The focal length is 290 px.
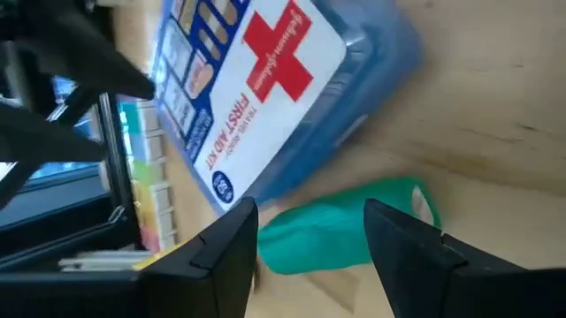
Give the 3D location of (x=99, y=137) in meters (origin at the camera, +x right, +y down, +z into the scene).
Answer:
(-0.280, -0.035, 0.422)

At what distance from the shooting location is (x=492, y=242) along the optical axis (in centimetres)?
12.6

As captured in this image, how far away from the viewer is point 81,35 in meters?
0.156

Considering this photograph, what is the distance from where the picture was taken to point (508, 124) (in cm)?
11.1

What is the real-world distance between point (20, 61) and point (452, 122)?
235 millimetres

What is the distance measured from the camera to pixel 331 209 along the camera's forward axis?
0.483ft

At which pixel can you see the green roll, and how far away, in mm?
(340, 236), 145 mm

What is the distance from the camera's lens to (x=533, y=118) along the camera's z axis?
0.106 m

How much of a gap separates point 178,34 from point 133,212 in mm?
350

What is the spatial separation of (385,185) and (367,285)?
80mm

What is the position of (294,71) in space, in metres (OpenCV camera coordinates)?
(0.002, -0.041, 0.130)

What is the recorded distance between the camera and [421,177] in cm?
14.0

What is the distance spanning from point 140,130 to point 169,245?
15.1 cm

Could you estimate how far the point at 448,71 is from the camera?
12.1 centimetres

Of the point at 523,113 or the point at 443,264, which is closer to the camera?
the point at 443,264

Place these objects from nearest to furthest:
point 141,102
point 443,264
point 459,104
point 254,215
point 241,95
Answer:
point 443,264 → point 254,215 → point 459,104 → point 241,95 → point 141,102

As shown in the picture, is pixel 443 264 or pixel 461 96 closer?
pixel 443 264

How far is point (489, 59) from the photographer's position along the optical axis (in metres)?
0.110
